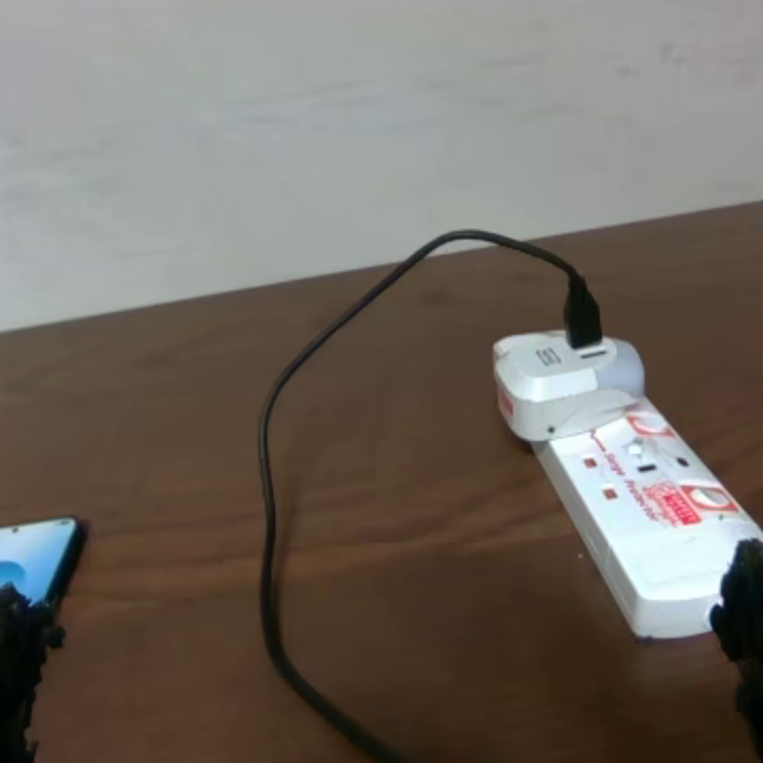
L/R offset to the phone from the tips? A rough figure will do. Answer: 7 inches to the left
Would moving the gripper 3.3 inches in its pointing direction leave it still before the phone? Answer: Yes
